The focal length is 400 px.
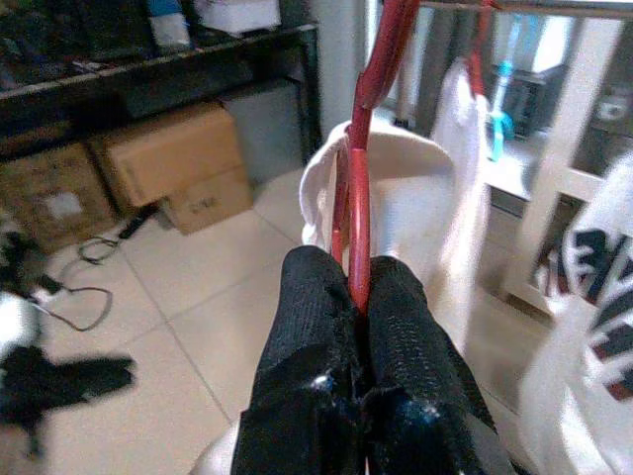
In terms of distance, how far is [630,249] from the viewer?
0.451 m

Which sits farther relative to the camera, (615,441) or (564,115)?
(564,115)

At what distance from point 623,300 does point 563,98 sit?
1.944ft

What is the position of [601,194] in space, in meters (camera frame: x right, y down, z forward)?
(0.369, -0.048, 0.512)

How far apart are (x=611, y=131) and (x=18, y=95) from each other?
150.9cm

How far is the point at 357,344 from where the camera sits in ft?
0.236

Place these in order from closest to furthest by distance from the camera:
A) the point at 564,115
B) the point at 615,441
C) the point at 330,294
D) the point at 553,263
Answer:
the point at 330,294, the point at 615,441, the point at 553,263, the point at 564,115

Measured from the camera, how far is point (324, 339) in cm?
6.6

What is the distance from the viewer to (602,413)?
464 millimetres

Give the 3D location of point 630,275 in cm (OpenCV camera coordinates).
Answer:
(35.5, 4.9, 44.9)

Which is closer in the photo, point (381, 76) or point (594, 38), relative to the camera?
point (381, 76)

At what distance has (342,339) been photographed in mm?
67

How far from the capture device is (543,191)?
0.992 metres

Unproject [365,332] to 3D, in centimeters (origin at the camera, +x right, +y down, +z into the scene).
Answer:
(1.0, 1.9, 7.6)

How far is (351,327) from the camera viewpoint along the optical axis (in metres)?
0.072

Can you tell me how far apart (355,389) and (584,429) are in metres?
0.590

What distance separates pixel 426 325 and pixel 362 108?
0.050 metres

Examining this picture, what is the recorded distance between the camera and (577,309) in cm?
52.0

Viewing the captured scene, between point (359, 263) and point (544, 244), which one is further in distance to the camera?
point (544, 244)

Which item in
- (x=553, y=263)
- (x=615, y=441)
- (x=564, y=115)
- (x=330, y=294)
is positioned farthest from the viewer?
(x=564, y=115)

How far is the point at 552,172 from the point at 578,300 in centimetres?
54.4

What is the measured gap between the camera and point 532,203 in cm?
102.8

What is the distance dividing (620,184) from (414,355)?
0.551 m
